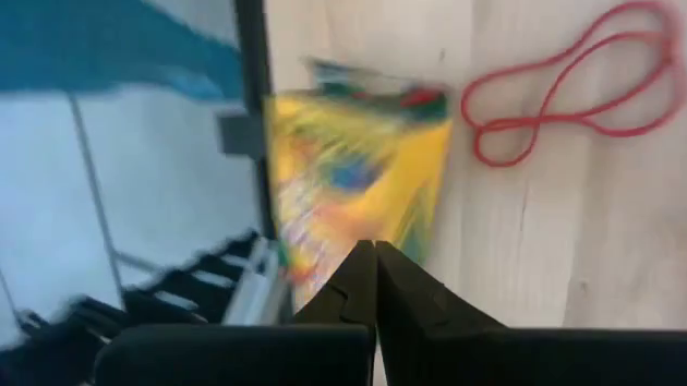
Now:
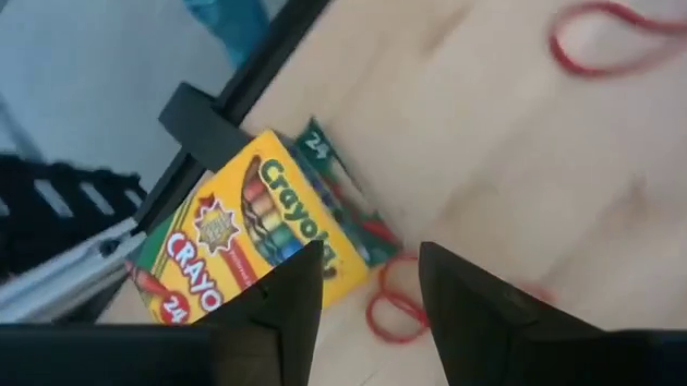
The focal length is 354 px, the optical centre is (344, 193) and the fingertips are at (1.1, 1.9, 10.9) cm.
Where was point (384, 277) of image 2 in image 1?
[467, 108]
